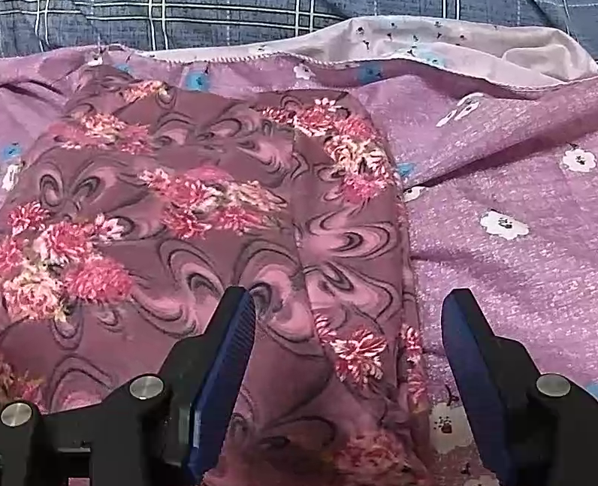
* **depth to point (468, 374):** 9.5 centimetres
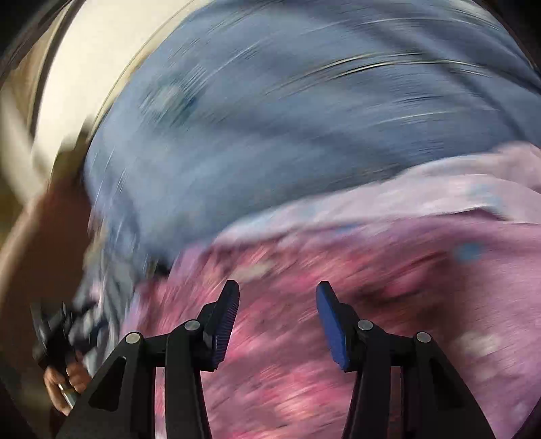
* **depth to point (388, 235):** 20.3 centimetres
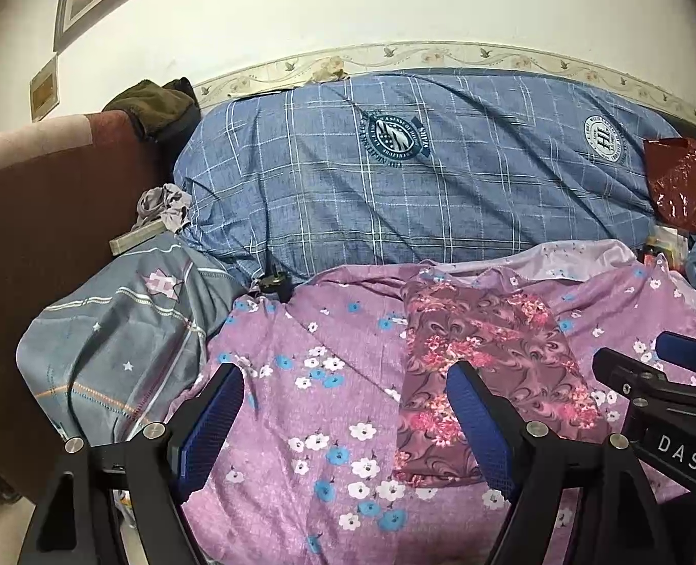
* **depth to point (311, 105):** 62.9 centimetres
